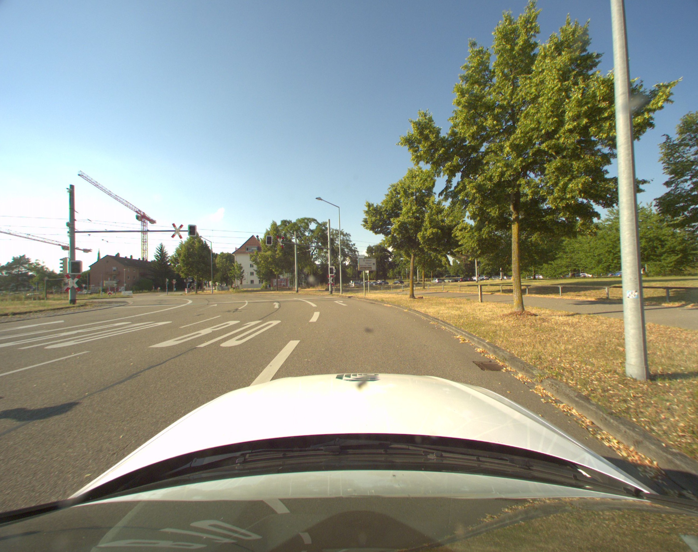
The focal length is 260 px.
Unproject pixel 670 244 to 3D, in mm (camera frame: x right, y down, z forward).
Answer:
(35898, -3348, 29635)

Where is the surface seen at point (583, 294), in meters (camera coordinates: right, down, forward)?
(12.98, 1.11, 14.73)

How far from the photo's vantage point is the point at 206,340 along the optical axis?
6.92m

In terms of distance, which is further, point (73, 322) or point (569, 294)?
point (569, 294)

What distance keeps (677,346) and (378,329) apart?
6.15 metres

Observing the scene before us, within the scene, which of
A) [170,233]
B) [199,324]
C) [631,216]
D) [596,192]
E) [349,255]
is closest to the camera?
[631,216]

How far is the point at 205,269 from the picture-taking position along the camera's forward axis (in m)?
49.3

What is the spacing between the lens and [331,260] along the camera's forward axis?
56608 mm

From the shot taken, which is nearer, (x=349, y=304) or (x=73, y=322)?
(x=73, y=322)

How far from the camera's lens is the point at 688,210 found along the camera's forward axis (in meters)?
9.71

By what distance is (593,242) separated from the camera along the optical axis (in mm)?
35765

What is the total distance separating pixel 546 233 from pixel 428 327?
5.26m

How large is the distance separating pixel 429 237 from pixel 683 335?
439 inches

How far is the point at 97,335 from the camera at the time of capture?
7944 mm

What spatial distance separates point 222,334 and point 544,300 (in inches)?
579

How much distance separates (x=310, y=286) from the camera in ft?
173

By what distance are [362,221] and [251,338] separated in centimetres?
1261

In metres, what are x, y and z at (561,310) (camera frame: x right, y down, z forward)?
(7.69, 1.31, 9.68)

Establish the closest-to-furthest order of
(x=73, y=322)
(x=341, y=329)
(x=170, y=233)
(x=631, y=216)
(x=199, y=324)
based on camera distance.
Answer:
(x=631, y=216) < (x=341, y=329) < (x=199, y=324) < (x=73, y=322) < (x=170, y=233)

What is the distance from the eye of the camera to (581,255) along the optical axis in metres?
39.4

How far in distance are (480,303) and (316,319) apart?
8.44 m

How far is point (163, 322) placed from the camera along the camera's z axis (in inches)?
408

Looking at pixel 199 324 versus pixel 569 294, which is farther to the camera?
pixel 569 294
